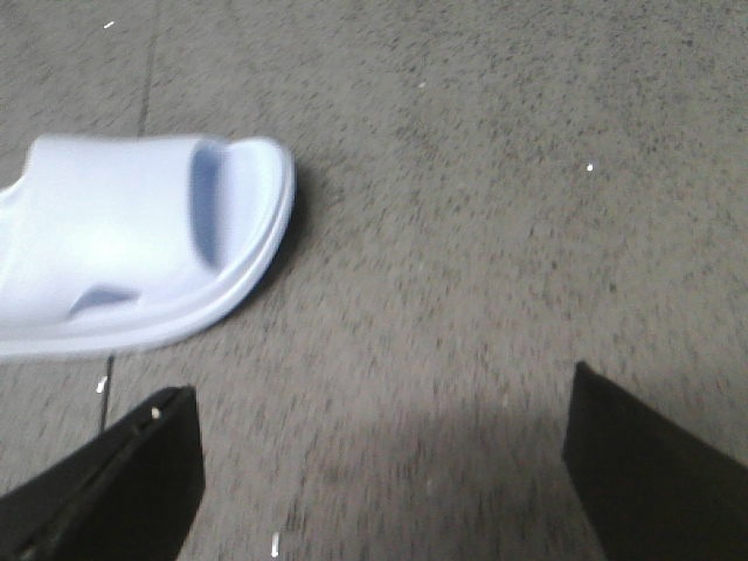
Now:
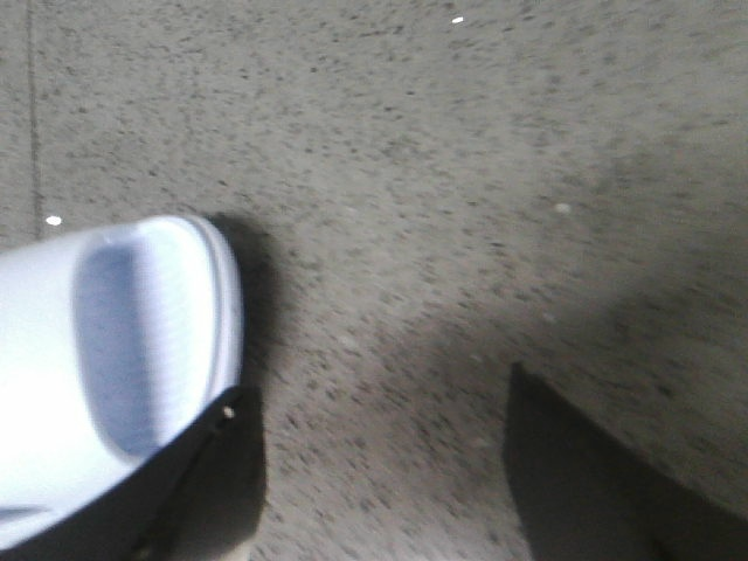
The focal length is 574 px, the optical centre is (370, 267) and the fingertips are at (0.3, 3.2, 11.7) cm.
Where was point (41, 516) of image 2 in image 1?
[134, 304]
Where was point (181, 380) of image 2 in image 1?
[238, 245]
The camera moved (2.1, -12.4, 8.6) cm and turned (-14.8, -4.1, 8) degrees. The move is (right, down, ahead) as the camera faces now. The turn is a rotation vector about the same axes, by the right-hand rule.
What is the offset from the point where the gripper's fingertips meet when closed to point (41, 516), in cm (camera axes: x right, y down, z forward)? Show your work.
Same point in image 1: (134, 304)
Lens distortion: small
Without the rotation = (134, 304) rotated by (14.8, 4.1, -8) degrees = (176, 185)
Disparity in y = 185 − 516 = -331 px
Pixels from centre = 185 − 267 = -82 px
Depth = (focal length × move down − pixels from centre × move ahead) / disparity = (574 × (-12.4) − (-82) × 8.6) / (-331) = (-7117.6 − (-705.2)) / (-331) = -6412.4 / (-331) = 19.4 cm
Right of the camera ≈ -11.0 cm
Down from the camera ≈ 8.3 cm
Offset = (right, down, depth) − fingertips = (-11.0, 8.3, 19.4) − (0.3, 3.2, 11.7) = (-11.3, 5.1, 7.7) cm
Is that point where the fingertips would close? no
